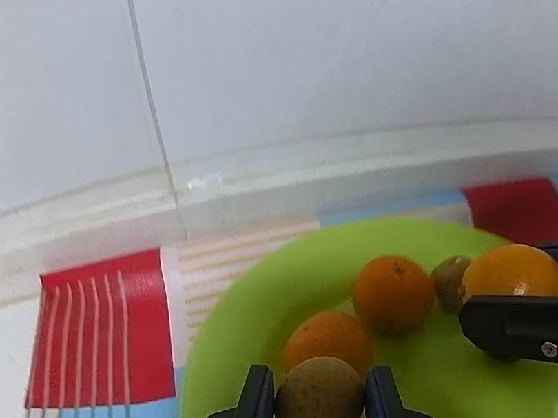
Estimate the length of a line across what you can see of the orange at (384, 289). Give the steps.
True size ≈ 3.9 cm
Endpoints: (359, 272), (426, 317)
Size in the image = √((426 − 359)² + (317 − 272)²) = 81 px
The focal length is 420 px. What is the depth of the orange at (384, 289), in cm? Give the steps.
Distance = focal length × true size / size in the image = 420 × 3.9 / 81 = 20.2 cm
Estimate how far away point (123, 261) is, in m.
0.241
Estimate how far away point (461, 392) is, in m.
0.187
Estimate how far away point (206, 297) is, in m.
0.230
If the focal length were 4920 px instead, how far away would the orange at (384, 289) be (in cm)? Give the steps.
Distance = focal length × true size / size in the image = 4920 × 3.9 / 81 = 236.9 cm
